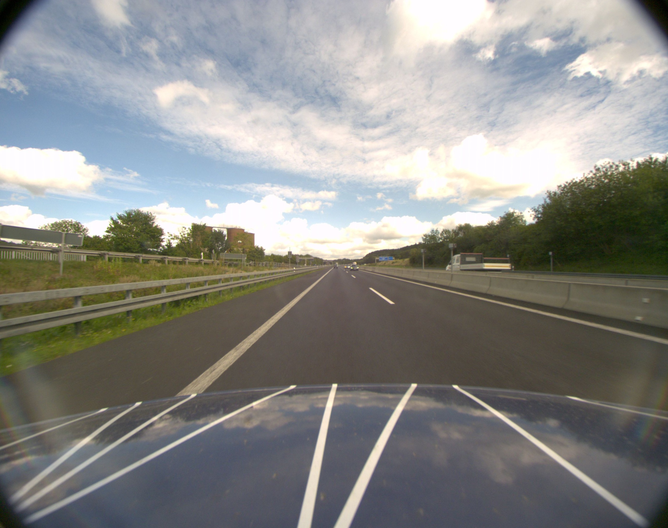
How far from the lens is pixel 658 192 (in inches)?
843

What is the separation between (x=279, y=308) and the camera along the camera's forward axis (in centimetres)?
928

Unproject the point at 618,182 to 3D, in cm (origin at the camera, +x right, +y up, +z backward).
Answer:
(2540, 756, -2106)

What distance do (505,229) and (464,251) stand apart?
32.8ft

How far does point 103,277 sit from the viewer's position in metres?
11.0

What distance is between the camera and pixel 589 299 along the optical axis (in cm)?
631

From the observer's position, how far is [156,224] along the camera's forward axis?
109ft

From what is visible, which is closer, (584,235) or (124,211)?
(584,235)

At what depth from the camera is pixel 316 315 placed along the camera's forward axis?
25.2 feet

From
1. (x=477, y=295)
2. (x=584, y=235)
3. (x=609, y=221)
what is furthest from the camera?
(x=584, y=235)

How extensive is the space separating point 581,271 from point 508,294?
23856 millimetres

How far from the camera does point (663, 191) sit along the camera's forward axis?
70.6 feet

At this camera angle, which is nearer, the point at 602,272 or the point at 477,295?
the point at 477,295

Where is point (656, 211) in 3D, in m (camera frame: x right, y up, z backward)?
(27.19, 4.65, -19.83)

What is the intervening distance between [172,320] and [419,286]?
13.3 metres

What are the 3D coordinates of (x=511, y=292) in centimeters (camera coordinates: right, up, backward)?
(684, -100, -909)

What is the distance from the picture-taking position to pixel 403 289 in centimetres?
1421

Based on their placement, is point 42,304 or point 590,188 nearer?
point 42,304

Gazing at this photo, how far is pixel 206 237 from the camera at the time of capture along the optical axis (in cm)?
5036

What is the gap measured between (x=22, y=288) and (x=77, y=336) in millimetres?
4601

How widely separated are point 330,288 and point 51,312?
39.9ft

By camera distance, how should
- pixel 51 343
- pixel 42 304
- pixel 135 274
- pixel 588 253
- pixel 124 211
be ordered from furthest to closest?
1. pixel 124 211
2. pixel 588 253
3. pixel 135 274
4. pixel 51 343
5. pixel 42 304

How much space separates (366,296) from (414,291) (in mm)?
3248
